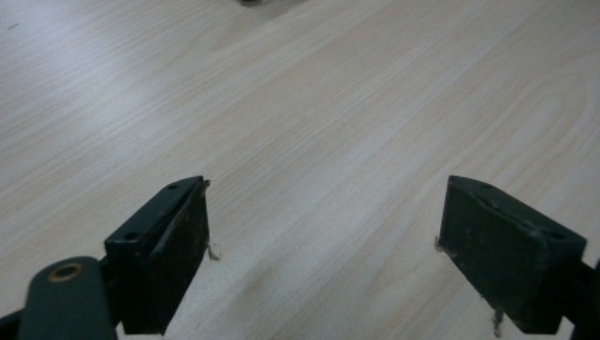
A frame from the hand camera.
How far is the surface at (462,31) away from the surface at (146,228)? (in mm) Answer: ~224 mm
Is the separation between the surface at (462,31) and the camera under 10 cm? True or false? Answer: false
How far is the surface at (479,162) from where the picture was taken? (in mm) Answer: ~148 mm
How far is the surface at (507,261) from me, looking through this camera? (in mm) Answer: ~71 mm
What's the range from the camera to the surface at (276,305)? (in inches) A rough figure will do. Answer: ~5 in
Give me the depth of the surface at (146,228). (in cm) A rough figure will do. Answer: ~7 cm
